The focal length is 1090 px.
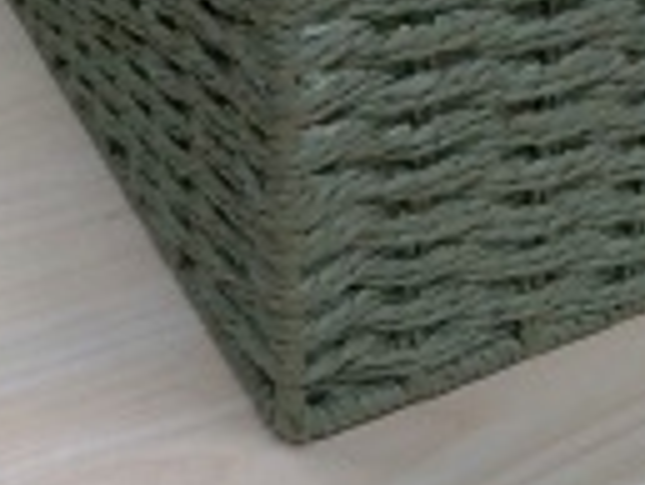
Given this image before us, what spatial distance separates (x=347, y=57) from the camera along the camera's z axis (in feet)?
0.61

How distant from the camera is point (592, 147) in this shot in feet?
0.74

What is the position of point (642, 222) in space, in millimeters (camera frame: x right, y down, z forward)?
(71, -4, 248)

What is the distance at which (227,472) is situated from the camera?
0.23 m

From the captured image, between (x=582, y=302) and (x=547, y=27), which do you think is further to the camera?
(x=582, y=302)

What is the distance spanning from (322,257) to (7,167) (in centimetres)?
14.4

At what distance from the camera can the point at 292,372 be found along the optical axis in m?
0.22

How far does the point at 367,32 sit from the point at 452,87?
0.02 metres

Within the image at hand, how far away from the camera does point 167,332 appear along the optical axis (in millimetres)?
262

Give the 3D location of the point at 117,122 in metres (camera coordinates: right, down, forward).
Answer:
(-0.055, -0.032, 0.289)

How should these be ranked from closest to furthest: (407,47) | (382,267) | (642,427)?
(407,47) → (382,267) → (642,427)

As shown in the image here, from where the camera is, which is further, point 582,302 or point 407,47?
point 582,302

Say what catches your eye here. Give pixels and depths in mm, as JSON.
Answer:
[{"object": "green woven basket", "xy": [597, 47], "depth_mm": 214}]

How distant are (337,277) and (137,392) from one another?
0.06 metres

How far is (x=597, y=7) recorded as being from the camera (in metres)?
0.21

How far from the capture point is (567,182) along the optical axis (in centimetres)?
22.9

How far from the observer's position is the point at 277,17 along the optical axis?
17.9cm

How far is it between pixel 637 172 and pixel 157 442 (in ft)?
0.39
